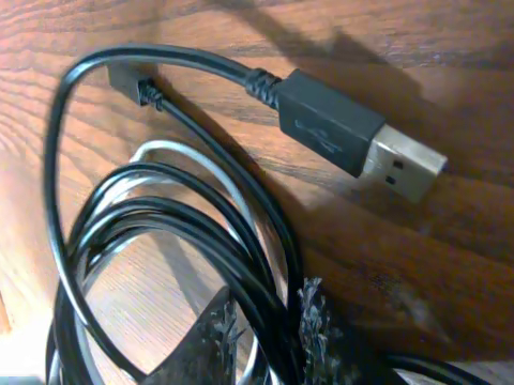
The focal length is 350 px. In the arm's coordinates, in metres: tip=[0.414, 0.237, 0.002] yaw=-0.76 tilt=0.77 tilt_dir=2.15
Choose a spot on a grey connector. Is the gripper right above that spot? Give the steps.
Grey connector: pixel (402, 162)
Where the gripper would land: (265, 315)
Gap right in the picture ~ 0.031 m
Gap up in the picture ~ 0.046 m
Picture right, in the arm's axes = (cos(yaw), sin(yaw)) = (cos(-0.76), sin(-0.76)) = (0.725, -0.689)
Picture up, in the arm's axes = (-sin(yaw), cos(yaw)) = (0.689, 0.725)
Move = gap right * picture right + gap up * picture up = 0.031 * (0.725, -0.689) + 0.046 * (0.689, 0.725) = (0.054, 0.012) m
Goal = tip + move = (0.414, 0.237) + (0.054, 0.012) = (0.468, 0.249) m
Length of the move = sqrt(0.054**2 + 0.012**2) = 0.055 m
Lined up (within 0.02 m)? 0.055 >= 0.02, so no
